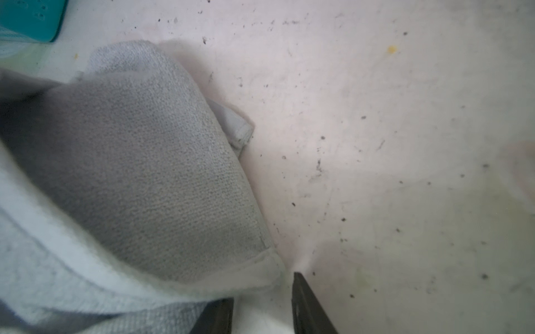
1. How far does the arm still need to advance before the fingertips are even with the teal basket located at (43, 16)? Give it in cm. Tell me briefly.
Approximately 19.7 cm.
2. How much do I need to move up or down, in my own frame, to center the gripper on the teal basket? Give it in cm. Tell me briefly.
14.2 cm up relative to the gripper axis.
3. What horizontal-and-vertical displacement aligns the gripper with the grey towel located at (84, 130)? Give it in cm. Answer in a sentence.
Shift it 7.7 cm to the left and 6.8 cm up.
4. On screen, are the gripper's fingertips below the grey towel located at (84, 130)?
Yes.
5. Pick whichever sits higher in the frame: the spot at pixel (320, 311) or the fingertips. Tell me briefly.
In the frame, the fingertips appear higher than the spot at pixel (320, 311).
